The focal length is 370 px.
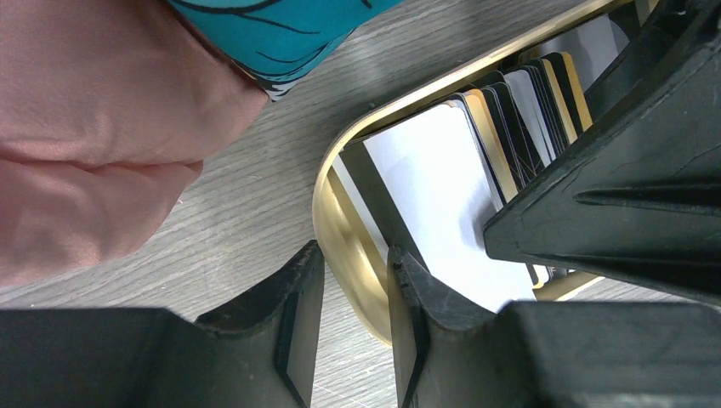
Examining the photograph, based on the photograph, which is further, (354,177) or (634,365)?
(354,177)

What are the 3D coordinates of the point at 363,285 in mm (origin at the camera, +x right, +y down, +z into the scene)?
(1, 32, 152)

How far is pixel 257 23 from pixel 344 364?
0.173 meters

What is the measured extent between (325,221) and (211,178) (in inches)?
2.48

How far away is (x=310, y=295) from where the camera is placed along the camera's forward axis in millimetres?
104

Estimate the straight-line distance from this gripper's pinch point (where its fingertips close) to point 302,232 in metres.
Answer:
0.036

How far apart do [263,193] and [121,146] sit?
0.097 metres

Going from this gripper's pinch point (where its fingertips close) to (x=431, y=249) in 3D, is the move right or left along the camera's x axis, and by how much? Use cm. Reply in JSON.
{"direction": "right", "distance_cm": 3.1}

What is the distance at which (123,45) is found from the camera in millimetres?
68

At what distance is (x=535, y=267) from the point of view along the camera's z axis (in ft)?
0.493

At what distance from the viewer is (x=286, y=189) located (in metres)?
0.169

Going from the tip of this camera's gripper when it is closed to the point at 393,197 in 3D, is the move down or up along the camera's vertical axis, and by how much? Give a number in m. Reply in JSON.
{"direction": "up", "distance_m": 0.021}

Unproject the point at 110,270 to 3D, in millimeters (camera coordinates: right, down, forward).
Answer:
(-115, 30, 168)

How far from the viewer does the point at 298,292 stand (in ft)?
0.297

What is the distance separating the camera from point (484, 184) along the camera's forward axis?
0.467 feet

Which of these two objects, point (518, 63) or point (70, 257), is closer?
point (70, 257)

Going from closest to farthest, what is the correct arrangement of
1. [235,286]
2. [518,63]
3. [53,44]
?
[53,44], [518,63], [235,286]

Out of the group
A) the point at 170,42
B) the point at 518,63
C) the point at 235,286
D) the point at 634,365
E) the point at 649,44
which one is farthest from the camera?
the point at 235,286

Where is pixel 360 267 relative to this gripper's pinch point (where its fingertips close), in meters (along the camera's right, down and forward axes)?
(0.003, 0.007, 0.001)

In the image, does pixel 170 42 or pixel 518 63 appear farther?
pixel 518 63

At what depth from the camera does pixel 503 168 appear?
0.141 metres

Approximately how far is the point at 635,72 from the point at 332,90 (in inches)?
4.46

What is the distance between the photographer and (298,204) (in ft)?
0.561

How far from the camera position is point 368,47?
15.9 cm

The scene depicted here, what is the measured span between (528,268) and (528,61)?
0.269 feet

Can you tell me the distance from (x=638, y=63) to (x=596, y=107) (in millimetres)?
20

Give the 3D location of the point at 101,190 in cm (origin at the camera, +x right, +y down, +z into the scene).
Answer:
(-4.8, -0.3, 6.7)
